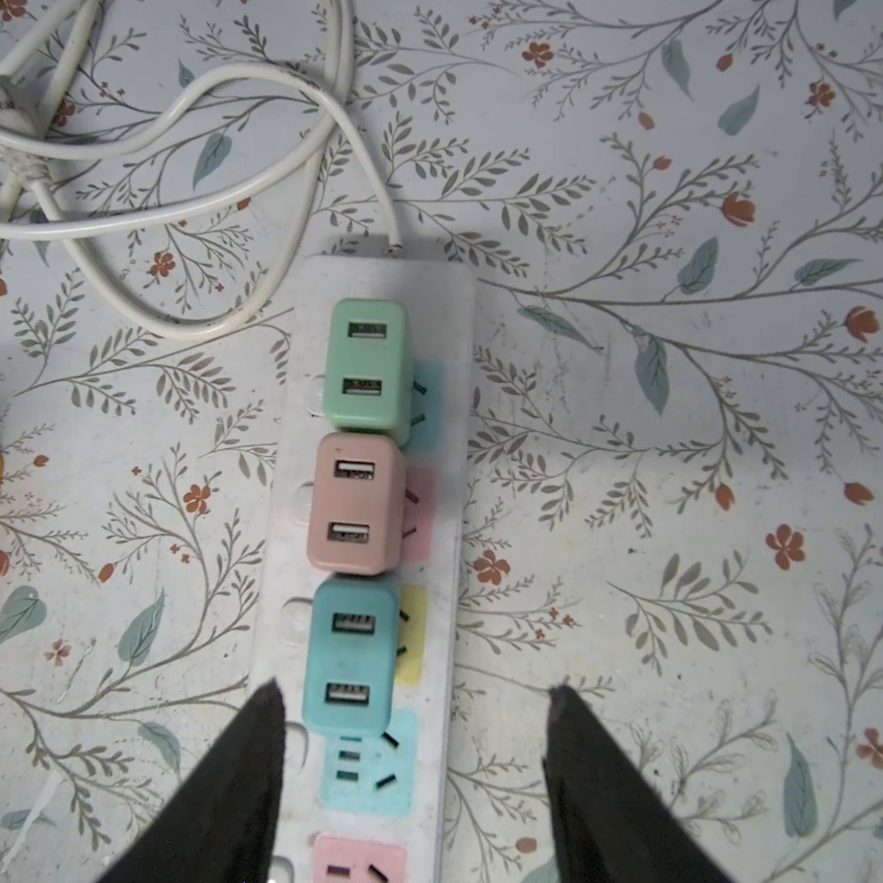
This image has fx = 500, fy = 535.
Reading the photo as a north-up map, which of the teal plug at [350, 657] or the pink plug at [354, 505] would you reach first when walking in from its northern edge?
the pink plug
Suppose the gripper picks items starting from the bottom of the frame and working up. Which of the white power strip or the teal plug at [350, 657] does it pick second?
the white power strip
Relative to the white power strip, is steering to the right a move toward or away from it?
away from
